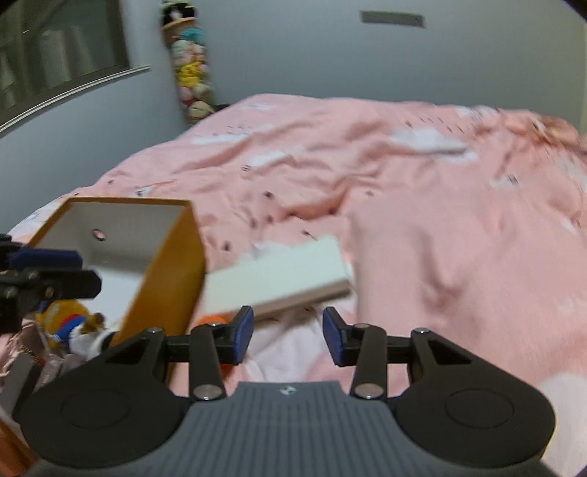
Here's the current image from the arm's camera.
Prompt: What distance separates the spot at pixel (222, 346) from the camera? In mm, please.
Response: 93 millimeters

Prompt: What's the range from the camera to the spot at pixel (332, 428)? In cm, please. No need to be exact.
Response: 4 centimeters

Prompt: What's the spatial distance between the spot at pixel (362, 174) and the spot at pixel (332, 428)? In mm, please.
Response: 444 millimeters

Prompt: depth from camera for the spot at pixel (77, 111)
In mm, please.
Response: 1064 millimeters

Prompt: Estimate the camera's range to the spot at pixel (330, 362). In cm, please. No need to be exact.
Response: 22 centimeters

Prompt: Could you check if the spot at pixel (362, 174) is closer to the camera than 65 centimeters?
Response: Yep

